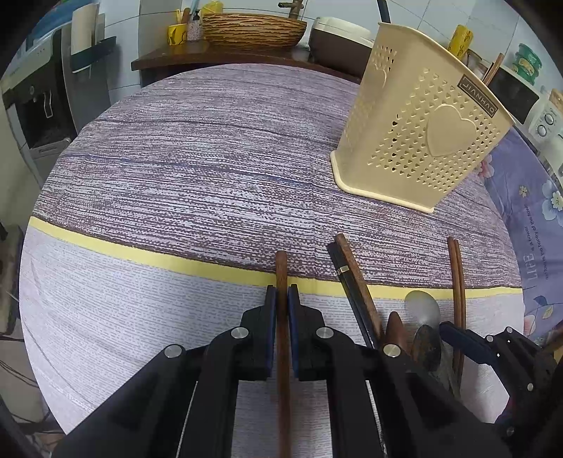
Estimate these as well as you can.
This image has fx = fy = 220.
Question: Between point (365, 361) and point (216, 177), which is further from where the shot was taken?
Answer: Point (216, 177) is the farther one.

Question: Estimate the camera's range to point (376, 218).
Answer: Point (376, 218) sits about 181 millimetres away.

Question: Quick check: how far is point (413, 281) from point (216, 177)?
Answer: approx 186 millimetres

